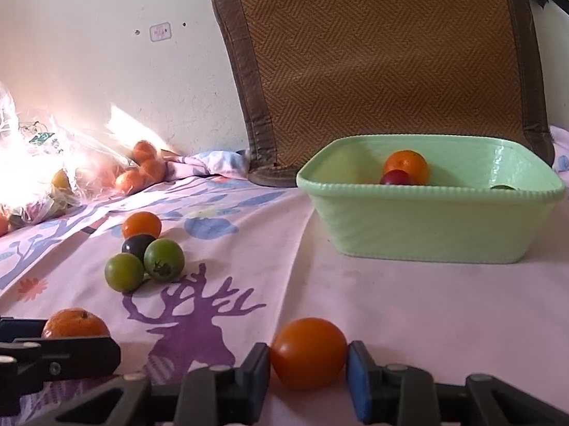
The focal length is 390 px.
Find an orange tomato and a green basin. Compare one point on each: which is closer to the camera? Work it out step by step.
Orange tomato: pixel (308, 353), depth ≈ 13.9 cm
Green basin: pixel (434, 230), depth ≈ 21.8 cm
Compare the depths: 13.9 < 21.8
Closer: orange tomato
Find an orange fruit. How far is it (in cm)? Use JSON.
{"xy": [406, 166], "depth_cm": 31.7}
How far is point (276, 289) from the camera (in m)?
0.229
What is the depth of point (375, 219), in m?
0.224
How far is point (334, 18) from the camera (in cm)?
39.7
